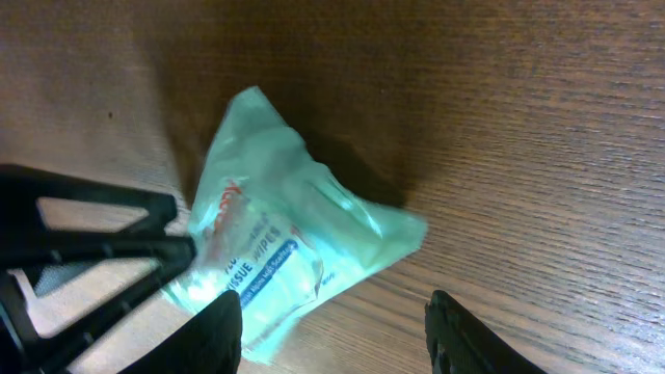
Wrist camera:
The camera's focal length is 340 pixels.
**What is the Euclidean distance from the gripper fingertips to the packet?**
3cm

